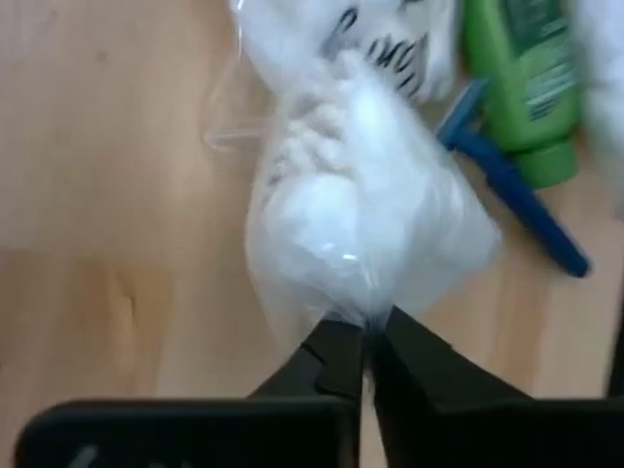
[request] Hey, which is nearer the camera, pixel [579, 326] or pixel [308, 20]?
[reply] Pixel [308, 20].
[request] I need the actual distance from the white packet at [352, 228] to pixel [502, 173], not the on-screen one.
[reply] Approx. 87 millimetres.
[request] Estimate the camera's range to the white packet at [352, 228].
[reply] Approx. 97 millimetres.
